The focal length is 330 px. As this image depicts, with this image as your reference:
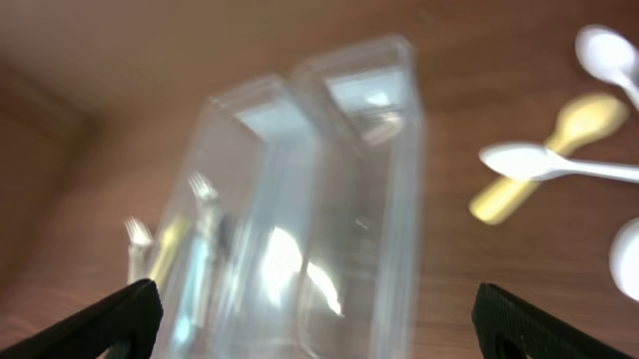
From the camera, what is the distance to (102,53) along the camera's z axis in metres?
0.73

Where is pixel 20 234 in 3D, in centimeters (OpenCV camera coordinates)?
(-73.2, 14.0, 79.3)

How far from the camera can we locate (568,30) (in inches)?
13.22

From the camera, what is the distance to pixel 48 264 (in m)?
0.66

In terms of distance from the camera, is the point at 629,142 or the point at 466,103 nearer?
the point at 629,142

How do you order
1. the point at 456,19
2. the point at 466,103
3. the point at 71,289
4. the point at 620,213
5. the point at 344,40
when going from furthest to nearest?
the point at 71,289 > the point at 344,40 > the point at 456,19 > the point at 466,103 > the point at 620,213

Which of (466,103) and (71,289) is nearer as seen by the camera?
(466,103)

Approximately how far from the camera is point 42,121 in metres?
0.86

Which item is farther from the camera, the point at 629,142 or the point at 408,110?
the point at 408,110

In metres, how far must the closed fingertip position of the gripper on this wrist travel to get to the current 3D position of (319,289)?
0.26

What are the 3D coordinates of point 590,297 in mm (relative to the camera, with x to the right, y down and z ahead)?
(200, 87, 234)

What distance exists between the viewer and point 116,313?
0.07 m

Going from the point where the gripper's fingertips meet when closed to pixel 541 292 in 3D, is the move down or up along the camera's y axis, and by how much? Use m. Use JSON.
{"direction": "down", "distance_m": 0.054}

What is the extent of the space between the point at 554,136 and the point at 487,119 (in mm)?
62

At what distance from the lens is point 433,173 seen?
1.108 feet

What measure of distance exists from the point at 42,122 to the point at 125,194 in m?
0.46

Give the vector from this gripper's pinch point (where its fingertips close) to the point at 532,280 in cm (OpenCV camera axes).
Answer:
(17.2, 4.7, 16.1)

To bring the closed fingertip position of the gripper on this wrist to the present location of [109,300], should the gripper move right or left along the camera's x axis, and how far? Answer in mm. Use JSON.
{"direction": "left", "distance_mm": 50}

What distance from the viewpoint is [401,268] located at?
309 mm

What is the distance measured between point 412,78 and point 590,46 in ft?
0.57

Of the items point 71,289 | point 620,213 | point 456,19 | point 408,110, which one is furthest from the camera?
point 71,289

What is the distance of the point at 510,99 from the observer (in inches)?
13.10

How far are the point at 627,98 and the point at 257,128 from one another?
0.39m

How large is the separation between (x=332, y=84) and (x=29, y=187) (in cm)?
88.7

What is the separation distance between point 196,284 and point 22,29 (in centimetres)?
71.0

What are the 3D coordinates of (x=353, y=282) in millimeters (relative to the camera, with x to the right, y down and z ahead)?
(38, 105, 326)

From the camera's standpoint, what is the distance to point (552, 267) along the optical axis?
0.25 meters
